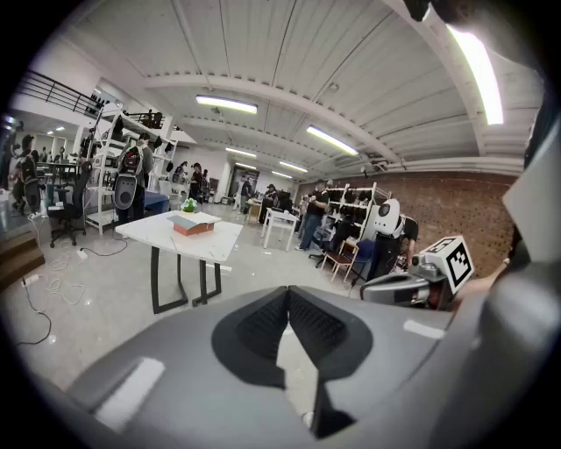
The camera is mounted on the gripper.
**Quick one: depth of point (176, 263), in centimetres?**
roughly 139.0 centimetres

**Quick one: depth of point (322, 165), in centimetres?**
roughly 475.0 centimetres

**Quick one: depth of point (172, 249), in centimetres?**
roughly 50.9 centimetres

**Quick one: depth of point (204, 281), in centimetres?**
roughly 74.2 centimetres

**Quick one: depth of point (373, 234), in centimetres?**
roughly 248.8 centimetres

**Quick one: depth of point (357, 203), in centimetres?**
roughly 306.4 centimetres

